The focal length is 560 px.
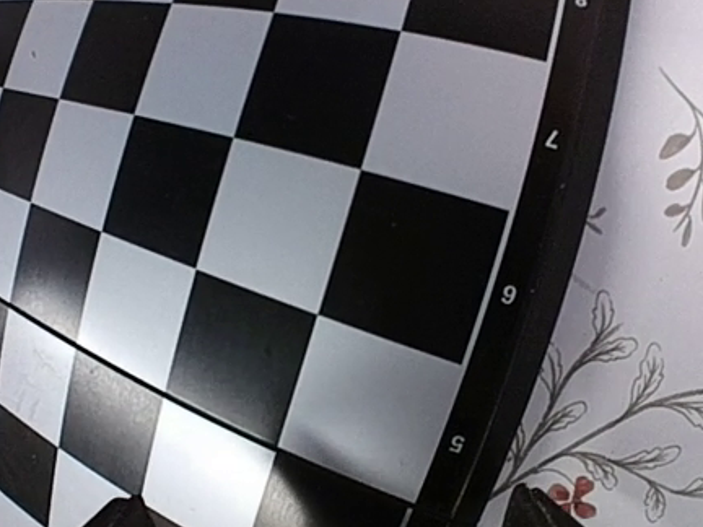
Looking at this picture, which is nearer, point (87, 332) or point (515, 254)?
point (515, 254)

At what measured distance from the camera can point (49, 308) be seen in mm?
148

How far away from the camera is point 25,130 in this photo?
0.507 feet

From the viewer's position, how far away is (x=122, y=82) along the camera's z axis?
14.2 centimetres

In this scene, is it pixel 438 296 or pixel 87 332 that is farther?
pixel 87 332

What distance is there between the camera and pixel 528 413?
0.389 ft

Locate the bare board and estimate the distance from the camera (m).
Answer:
[236,181], 0.131 m

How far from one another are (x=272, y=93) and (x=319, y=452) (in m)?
0.086

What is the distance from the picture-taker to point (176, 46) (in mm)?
137

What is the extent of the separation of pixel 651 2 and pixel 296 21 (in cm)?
8.8

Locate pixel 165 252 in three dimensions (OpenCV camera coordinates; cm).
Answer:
(-4.8, -0.3, 13.7)

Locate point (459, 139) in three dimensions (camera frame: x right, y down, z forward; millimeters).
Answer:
(23, -26, 116)

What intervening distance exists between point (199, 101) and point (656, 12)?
11.7 centimetres

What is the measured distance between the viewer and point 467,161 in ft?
0.378

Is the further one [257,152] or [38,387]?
[38,387]

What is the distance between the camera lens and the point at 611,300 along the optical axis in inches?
4.47

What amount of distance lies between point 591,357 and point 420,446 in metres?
0.043

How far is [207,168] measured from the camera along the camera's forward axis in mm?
133
